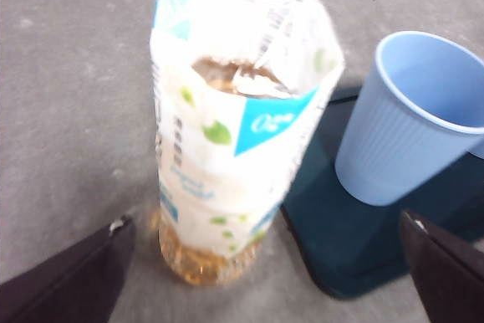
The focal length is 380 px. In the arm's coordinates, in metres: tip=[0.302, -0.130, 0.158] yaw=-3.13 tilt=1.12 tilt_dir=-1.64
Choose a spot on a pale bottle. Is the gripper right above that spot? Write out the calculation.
Pale bottle: pixel (237, 141)
Where the gripper would land: below the picture
Error right in the picture ≈ -0.014 m
Error up in the picture ≈ 0.017 m
Picture right, in the arm's axes = (cos(yaw), sin(yaw)) = (cos(-3.13), sin(-3.13)) = (-1.000, -0.012)
Picture up, in the arm's axes = (-sin(yaw), cos(yaw)) = (0.012, -1.000)
Move = error right × picture right + error up × picture up = -0.014 × (-1.000, -0.012) + 0.017 × (0.012, -1.000) = (0.014, -0.017) m
Goal = tip + move = (0.302, -0.130) + (0.014, -0.017) = (0.316, -0.147) m
Distance to move = √(0.014² + (-0.017)²) = 0.022 m
Lined up (within 0.02 m)? 0.022 ≥ 0.02, so no
